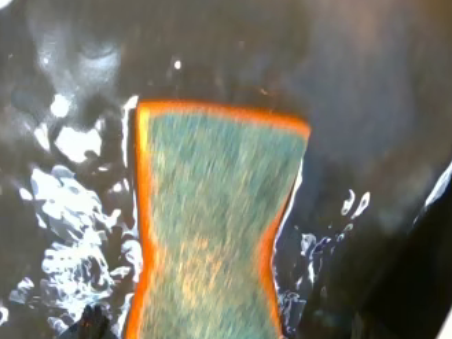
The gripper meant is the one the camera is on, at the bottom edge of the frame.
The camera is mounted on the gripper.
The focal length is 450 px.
How far left or right of the fingertips is the sponge? No need to be exact. Reply in plain English.
Answer: The arm's lateral step to align the jaws with the sponge is 3 mm to the left.
Gripper-frame vertical error to the sponge? No need to be exact. Reply in plain English.
Answer: The gripper-frame vertical offset from the gripper line to the sponge comes out to 17 mm up.
Estimate the camera's range to the sponge. No need to be exact. Reply in plain English.
Answer: The photo places the sponge at a depth of 142 mm.
